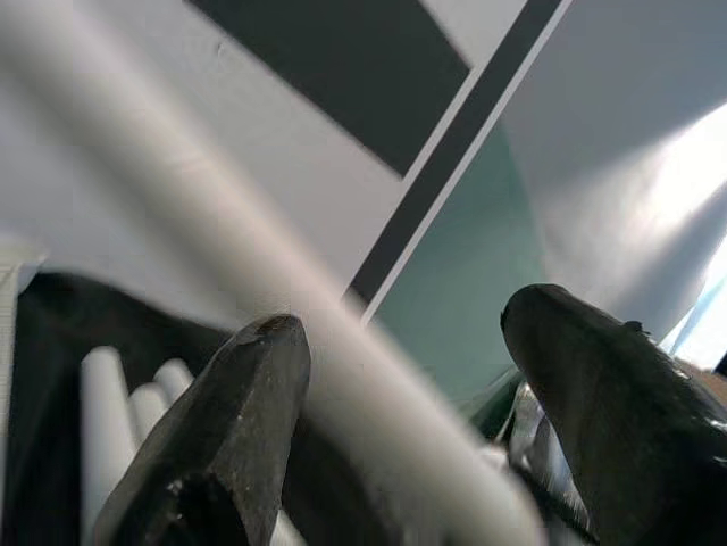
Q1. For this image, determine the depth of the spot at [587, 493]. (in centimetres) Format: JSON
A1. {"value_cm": 7.6}

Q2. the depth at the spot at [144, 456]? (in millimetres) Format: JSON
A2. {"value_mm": 61}

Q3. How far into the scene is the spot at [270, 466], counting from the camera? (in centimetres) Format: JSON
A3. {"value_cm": 7.5}

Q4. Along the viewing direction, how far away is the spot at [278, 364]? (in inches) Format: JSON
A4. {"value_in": 3.1}

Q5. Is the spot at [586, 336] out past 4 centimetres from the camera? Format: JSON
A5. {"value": true}

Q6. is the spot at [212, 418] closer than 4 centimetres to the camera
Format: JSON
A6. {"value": false}

